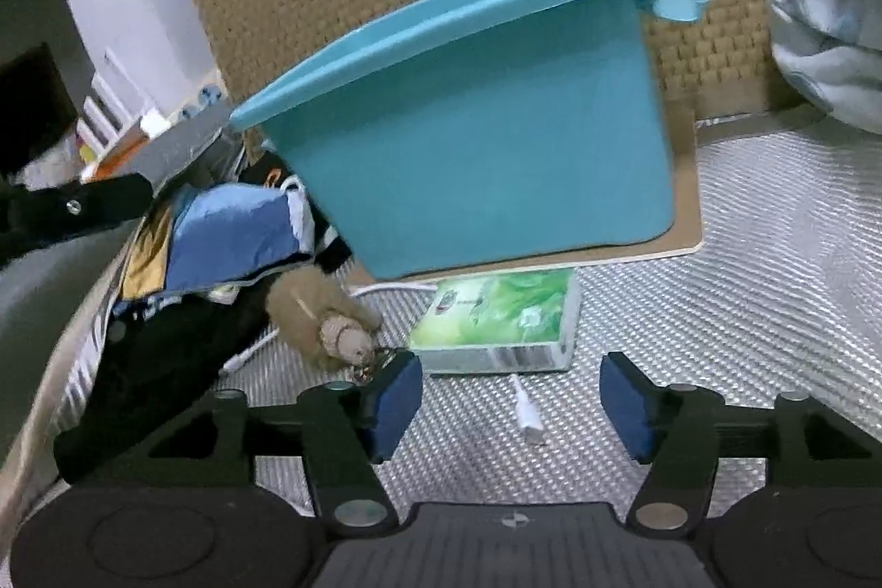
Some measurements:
Operator: Going by the photo, to move the brown fuzzy toy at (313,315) to where the blue bin at (488,121) is, would you go right or left?
Robot: Right.
Operator: Horizontally in the image, is the green tissue pack on the left or the right of the brown fuzzy toy?
Robot: Right.
Operator: Taking the brown fuzzy toy as the starting point, is the blue bin at (488,121) up or down in the frame?
Robot: Up.
Operator: In this photo, which way must the green tissue pack travel vertically to reach the blue bin at (488,121): up or down?
Robot: Up.
